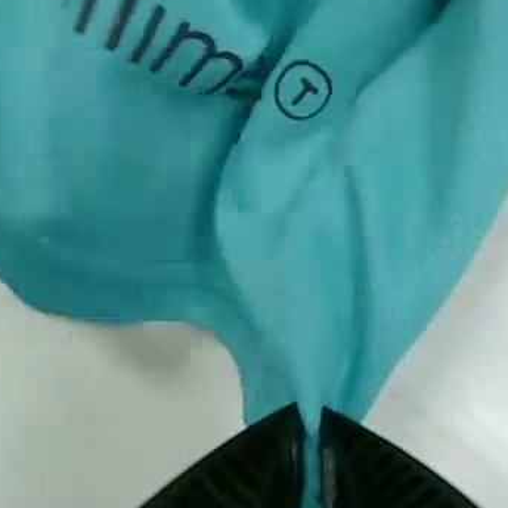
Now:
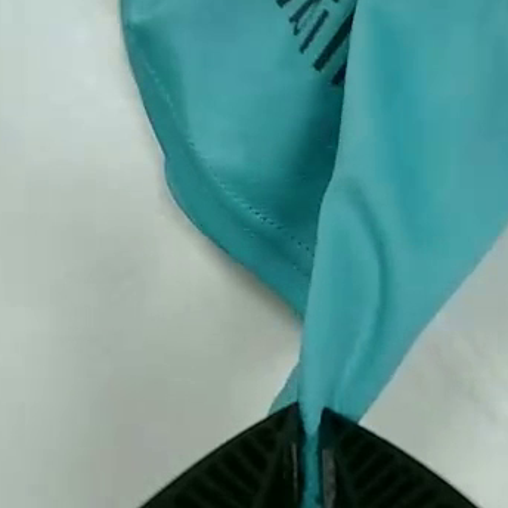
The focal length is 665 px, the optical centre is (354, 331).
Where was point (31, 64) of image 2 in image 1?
out of view
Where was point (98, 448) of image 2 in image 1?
[4, 505]
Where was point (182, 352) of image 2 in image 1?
[80, 389]
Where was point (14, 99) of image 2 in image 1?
out of view
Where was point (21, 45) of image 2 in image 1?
out of view
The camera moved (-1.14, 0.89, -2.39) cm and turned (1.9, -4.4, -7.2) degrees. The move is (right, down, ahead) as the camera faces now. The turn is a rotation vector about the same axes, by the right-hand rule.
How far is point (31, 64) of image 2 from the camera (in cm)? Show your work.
Match in image 1: out of view, so can't triangulate
Depth by eye ≈ 24.4 cm
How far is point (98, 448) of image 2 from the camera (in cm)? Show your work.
Match in image 1: (4, 505)
Lens distortion: small
Corrected for the turn = (4, 505) rotated by (-1.9, 4.4, 7.2) degrees = (45, 481)
Parallax in x = 45 − 98 = -53 px
Pixels from centre = 45 − 354 = -309 px
Depth = (focal length × move right − pixels from centre × move ahead) / parallax = (665 × (-1.14) − (-309) × (-2.39)) / (-53) = (-758.1 − 738.51) / (-53) = -1496.61 / (-53) = 28.2 cm
